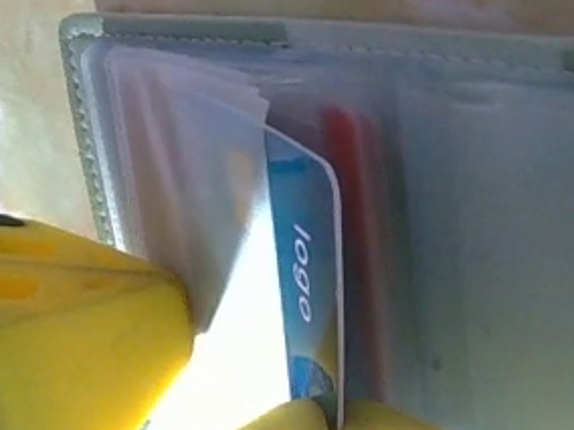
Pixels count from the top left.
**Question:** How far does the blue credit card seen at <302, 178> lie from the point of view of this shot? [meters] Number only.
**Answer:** 0.097

